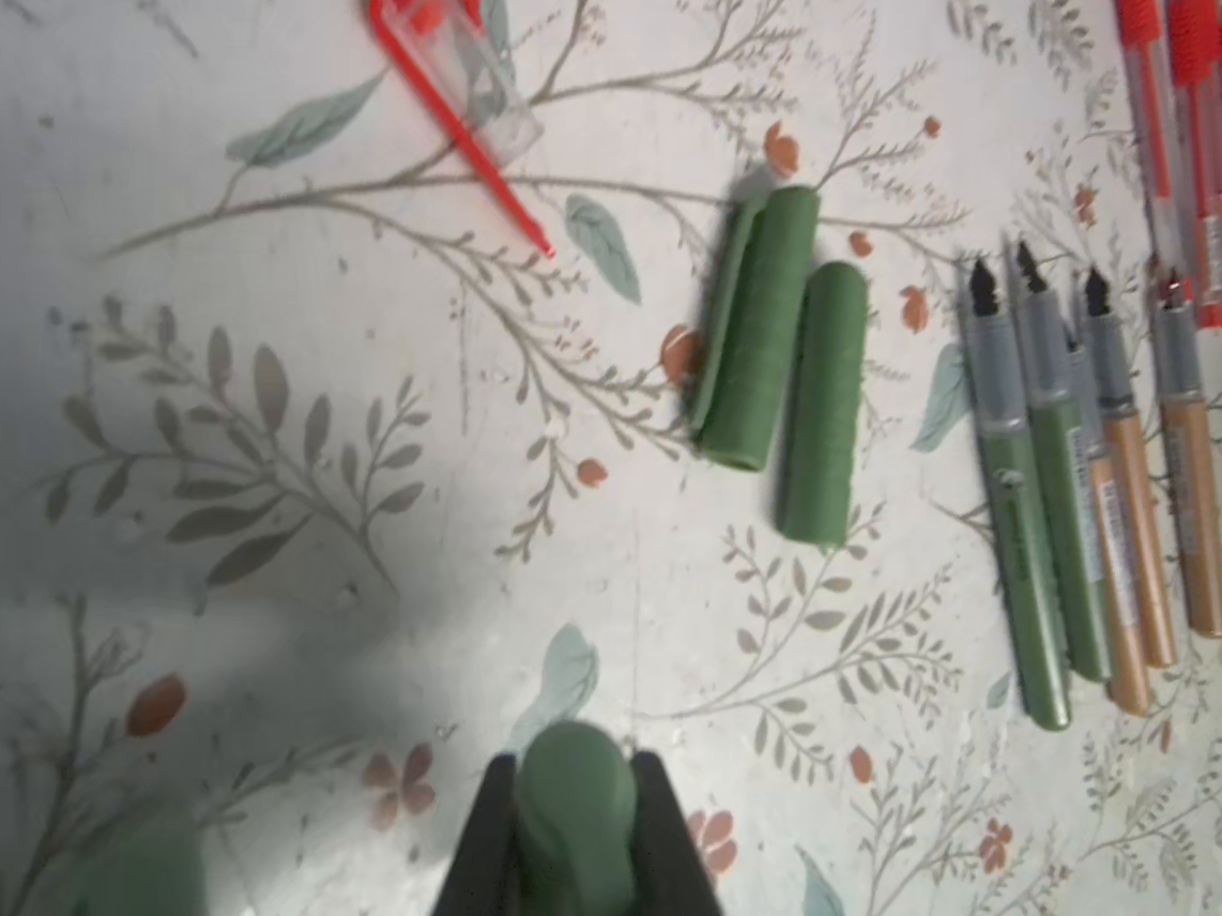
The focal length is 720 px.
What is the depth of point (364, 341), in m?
0.114
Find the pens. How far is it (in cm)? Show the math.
Location: (1030, 562)
Edge pixels: (976, 263), (1050, 730)
Size in pixels = √((1050 − 976)² + (730 − 263)²) = 473 px
Actual size ≈ 12.2 cm
Depth = focal length × actual size ÷ size in pixels = 720 × 12.2 ÷ 473 = 18.6 cm
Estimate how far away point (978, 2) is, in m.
0.205
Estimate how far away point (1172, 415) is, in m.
0.250
